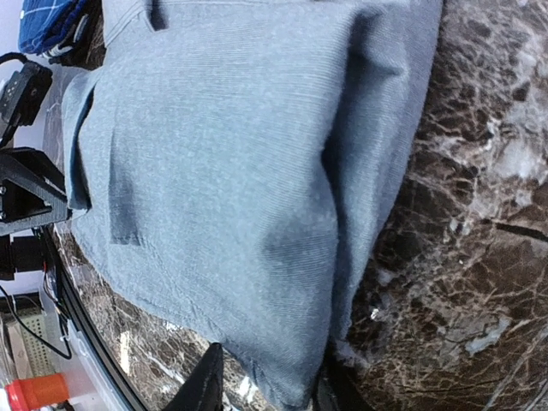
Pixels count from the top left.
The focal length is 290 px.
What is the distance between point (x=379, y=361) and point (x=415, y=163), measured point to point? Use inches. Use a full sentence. Measured in 3D, the distance from point (x=379, y=361) to point (x=415, y=163) is 2.5 in.
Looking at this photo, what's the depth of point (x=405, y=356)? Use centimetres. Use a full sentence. The distance between the lens and point (x=405, y=356) is 7.7 cm.
